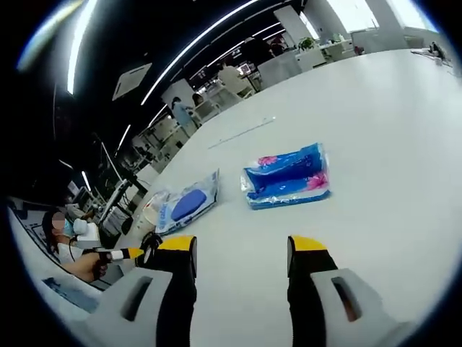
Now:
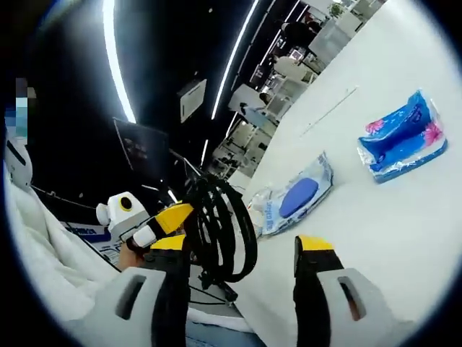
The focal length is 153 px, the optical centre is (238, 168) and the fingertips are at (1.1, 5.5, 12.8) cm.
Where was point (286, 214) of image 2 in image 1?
[176, 218]
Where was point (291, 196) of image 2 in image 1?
[183, 202]
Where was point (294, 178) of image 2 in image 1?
[189, 187]
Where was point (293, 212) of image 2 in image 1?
[181, 217]
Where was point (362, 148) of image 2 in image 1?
[245, 177]
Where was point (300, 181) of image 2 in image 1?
[193, 191]
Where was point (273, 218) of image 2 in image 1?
[165, 219]
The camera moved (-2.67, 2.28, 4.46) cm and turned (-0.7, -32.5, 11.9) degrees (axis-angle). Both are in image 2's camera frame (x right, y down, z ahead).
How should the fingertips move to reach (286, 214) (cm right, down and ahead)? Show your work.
Match in image 1: (176, 218)
Lens distortion: small
Corrected for the turn = (176, 218) rotated by (0.7, 32.5, -11.9) degrees = (277, 216)
Shift in x = 277 - 286 = -9 px, too small to triangulate
Depth by eye ≈ 30.0 cm
Right of the camera ≈ 10.1 cm
Down from the camera ≈ 9.6 cm
From the fingertips = (right, down, depth) - fingertips = (10.1, 9.6, 30.0) - (1.1, 5.5, 12.8) = (9.0, 4.1, 17.2) cm
Between the fingers? no
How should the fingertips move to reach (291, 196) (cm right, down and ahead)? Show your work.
Match in image 1: (183, 202)
Lens distortion: too large to triangulate
Depth by eye ≈ 32.6 cm
Right of the camera ≈ 11.8 cm
Down from the camera ≈ 6.2 cm
From the fingertips = (right, down, depth) - fingertips = (11.8, 6.2, 32.6) - (1.1, 5.5, 12.8) = (10.7, 0.7, 19.8) cm
Between the fingers? no
